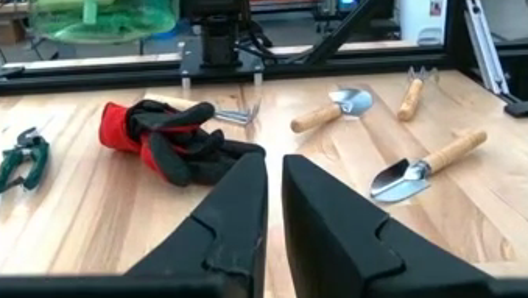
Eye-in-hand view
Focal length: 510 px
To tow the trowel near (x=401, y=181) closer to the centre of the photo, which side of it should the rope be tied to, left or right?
Left.
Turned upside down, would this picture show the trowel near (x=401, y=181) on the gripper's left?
Yes.
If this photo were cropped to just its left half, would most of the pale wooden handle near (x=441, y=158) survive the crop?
No.
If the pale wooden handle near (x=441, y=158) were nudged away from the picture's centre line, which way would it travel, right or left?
Right.
